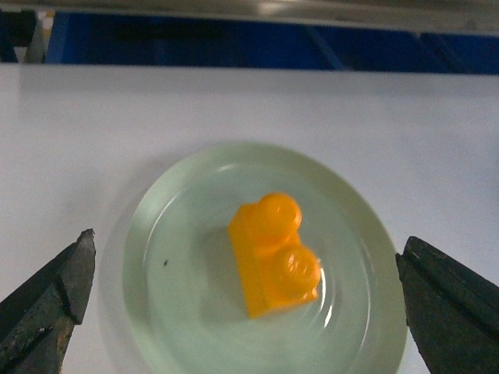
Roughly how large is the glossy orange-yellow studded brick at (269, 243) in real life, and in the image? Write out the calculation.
Physical size ~ 5.9 cm
Opposite edges: (257, 202), (288, 305)
Size in pixels = sqrt((288 - 257)**2 + (305 - 202)**2) = 108 px
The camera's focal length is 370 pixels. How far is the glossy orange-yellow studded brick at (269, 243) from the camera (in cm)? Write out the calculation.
Depth = focal length * physical size / size in pixels = 370 * 5.9 / 108 = 20.2 cm
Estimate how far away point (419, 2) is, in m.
0.300
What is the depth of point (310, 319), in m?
0.236
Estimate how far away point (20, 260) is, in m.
0.225
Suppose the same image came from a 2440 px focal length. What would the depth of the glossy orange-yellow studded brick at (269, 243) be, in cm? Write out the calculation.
Depth = focal length * physical size / size in pixels = 2440 * 5.9 / 108 = 133.3 cm
